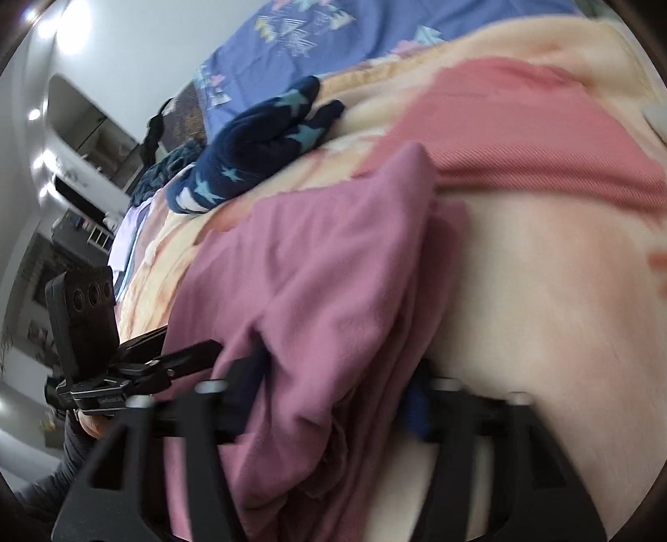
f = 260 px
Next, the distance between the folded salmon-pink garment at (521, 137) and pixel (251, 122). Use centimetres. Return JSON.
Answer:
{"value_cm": 27.3}
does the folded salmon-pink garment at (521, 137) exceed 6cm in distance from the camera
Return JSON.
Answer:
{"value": true}
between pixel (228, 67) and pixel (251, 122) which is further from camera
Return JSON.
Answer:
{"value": "pixel (228, 67)"}
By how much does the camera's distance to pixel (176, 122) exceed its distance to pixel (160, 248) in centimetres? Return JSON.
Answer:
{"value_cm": 57.8}
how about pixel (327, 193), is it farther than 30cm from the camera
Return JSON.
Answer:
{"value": false}
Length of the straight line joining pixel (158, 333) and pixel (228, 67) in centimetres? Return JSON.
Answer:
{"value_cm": 107.8}
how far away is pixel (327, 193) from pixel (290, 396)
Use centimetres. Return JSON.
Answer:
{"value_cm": 11.7}
